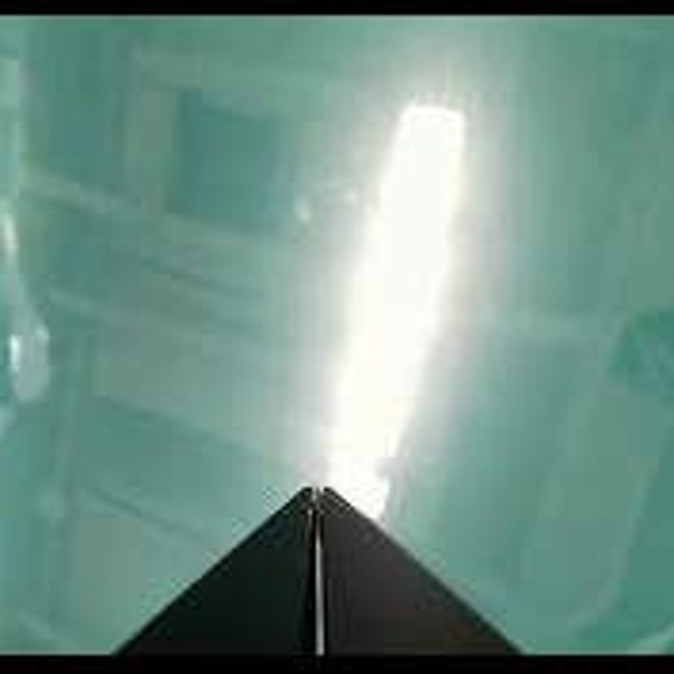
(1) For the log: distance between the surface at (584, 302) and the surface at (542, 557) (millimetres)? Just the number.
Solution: 98
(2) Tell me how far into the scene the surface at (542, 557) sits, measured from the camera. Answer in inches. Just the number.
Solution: 13.2
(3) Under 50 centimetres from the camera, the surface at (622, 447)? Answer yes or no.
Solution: Yes.
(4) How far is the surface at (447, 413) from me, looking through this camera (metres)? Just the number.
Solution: 0.341
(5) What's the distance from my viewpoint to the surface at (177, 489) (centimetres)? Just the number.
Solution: 39.7
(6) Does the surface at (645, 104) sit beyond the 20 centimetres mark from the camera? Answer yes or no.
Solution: Yes.
